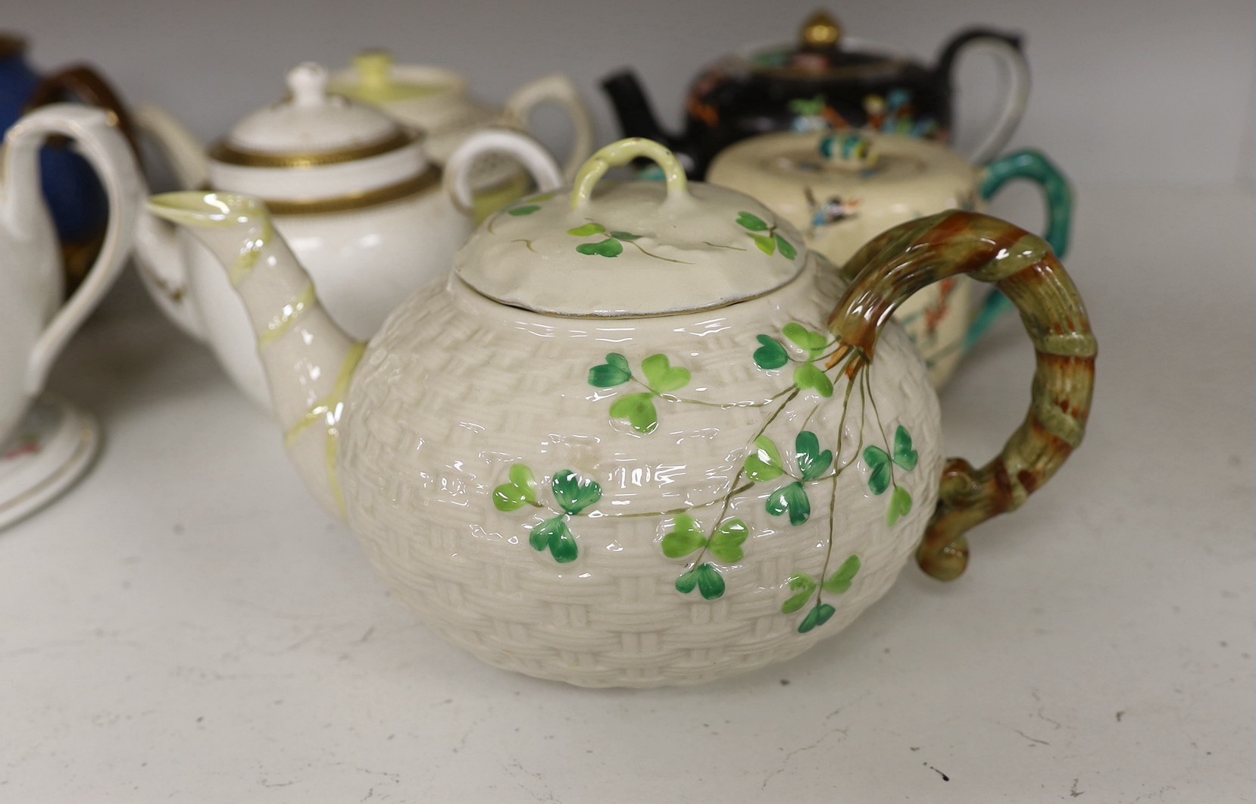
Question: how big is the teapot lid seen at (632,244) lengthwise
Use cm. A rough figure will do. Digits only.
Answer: 8

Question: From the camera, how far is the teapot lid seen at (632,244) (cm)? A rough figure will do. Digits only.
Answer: 40

